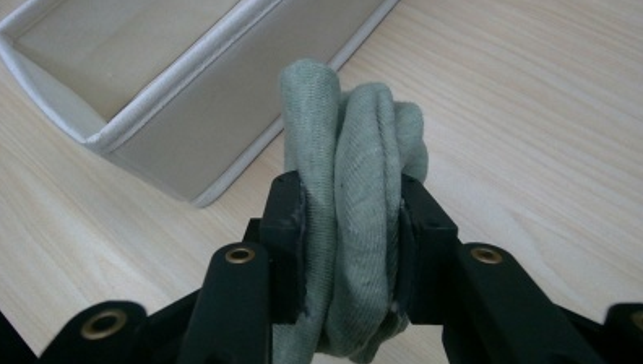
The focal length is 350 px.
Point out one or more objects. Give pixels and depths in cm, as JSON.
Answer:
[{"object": "rolled pale green cloth", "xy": [351, 186], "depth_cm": 8.5}]

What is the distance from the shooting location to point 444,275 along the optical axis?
77 mm

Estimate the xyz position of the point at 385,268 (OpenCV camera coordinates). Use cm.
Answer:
(1.5, 2.0, 8.2)

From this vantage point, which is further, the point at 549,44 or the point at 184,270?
the point at 549,44

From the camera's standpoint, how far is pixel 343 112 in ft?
0.347

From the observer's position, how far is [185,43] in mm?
275

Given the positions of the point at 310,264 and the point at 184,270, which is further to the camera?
the point at 184,270

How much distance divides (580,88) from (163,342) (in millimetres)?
304

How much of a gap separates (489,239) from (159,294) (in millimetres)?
214

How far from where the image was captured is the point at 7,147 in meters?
0.273

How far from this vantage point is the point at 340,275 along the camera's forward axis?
85 millimetres

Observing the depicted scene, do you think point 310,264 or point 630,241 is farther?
point 630,241

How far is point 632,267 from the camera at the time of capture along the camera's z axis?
215mm

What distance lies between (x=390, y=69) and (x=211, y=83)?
14.9cm

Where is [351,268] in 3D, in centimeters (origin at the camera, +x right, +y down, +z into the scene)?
(0.7, 2.0, 8.1)

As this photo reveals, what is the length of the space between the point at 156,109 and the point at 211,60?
3.5cm

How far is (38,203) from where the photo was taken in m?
0.255

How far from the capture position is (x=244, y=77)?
192 millimetres
